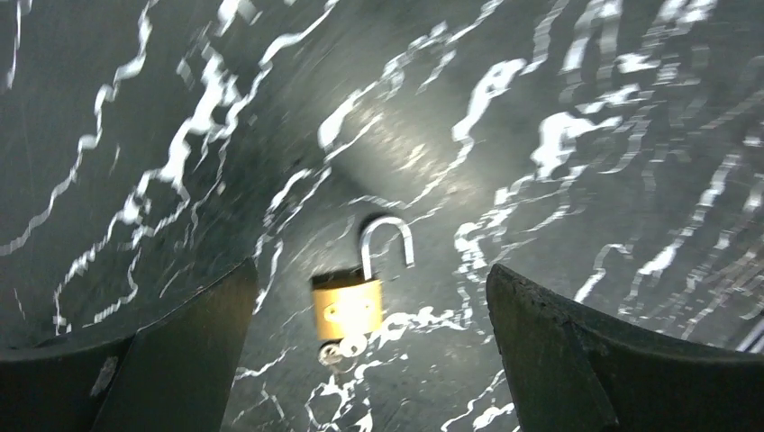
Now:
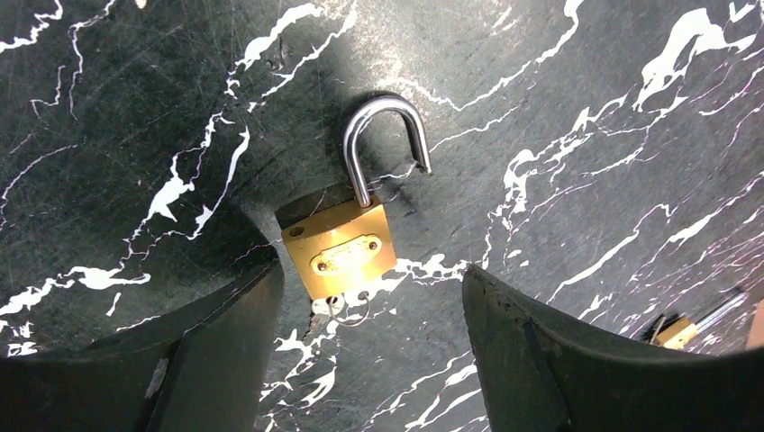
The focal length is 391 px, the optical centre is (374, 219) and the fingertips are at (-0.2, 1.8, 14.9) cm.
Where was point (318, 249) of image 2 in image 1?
[331, 300]
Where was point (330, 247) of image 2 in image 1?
[340, 300]
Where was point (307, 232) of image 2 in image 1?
[326, 288]
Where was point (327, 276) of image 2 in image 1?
[336, 321]
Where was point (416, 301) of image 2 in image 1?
[421, 347]
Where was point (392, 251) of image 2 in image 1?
[387, 309]
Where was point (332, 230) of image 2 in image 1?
[343, 288]
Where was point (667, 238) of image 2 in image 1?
[635, 271]
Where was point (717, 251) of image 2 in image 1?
[705, 277]
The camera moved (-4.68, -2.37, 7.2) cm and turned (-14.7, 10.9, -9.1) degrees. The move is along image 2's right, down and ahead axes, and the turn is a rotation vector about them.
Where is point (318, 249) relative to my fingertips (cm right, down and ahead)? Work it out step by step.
In image 1: (331, 300)
Lens distortion: small
With the camera's turn undone = (331, 300) rotated by (14.7, -10.9, 9.1) degrees = (250, 186)
Disparity in x = 250 − 318 = -68 px
Pixels from centre = 250 − 374 = -124 px
Depth = (focal length × move right − pixels from centre × move ahead) ÷ disparity = (391 × (-4.68) − (-124) × 7.2) ÷ (-68) = (-1829.88 − (-892.8)) ÷ (-68) = -937.08 ÷ (-68) = 13.8 cm
Right of the camera = (x − centre x) × depth ÷ focal length = (318 − 374) × 13.8 ÷ 391 = -2.0 cm
Down from the camera = (y − centre y) × depth ÷ focal length = (249 − 219) × 13.8 ÷ 391 = 1.1 cm
Offset = (right, down, depth) − fingertips = (-2.0, 1.1, 13.8) − (-0.2, 1.8, 14.9) = (-1.8, -0.7, -1.1) cm
Would closing now pinch that exact spot? maybe
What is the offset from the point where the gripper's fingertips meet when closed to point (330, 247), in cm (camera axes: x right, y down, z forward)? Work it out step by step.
In image 1: (340, 300)
Lens distortion: small
With the camera's turn undone = (340, 300) rotated by (14.7, -10.9, 9.1) degrees = (259, 187)
Disparity in x = 259 − 330 = -71 px
Pixels from centre = 259 − 374 = -115 px
Depth = (focal length × move right − pixels from centre × move ahead) ÷ disparity = (391 × (-4.68) − (-115) × 7.2) ÷ (-71) = (-1829.88 − (-828)) ÷ (-71) = -1001.88 ÷ (-71) = 14.1 cm
Right of the camera = (x − centre x) × depth ÷ focal length = (330 − 374) × 14.1 ÷ 391 = -1.6 cm
Down from the camera = (y − centre y) × depth ÷ focal length = (247 − 219) × 14.1 ÷ 391 = 1.0 cm
Offset = (right, down, depth) − fingertips = (-1.6, 1.0, 14.1) − (-0.2, 1.8, 14.9) = (-1.4, -0.8, -0.8) cm
Would closing now pinch that exact spot? maybe
